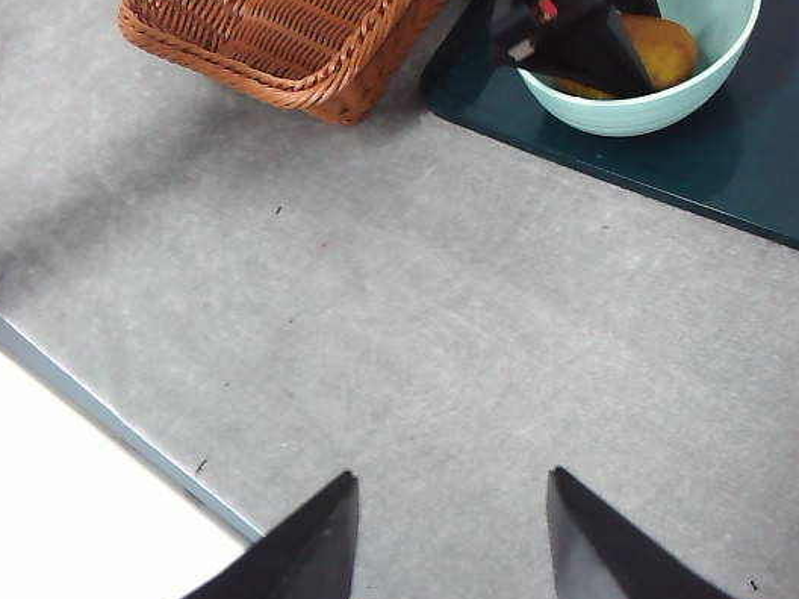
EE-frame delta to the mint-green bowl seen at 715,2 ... 5.3 inches right, then 4.0 inches up, then 11.0 inches forward
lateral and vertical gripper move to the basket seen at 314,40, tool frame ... 3.5 inches left, then 3.4 inches up
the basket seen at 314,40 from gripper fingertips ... 16.1 inches
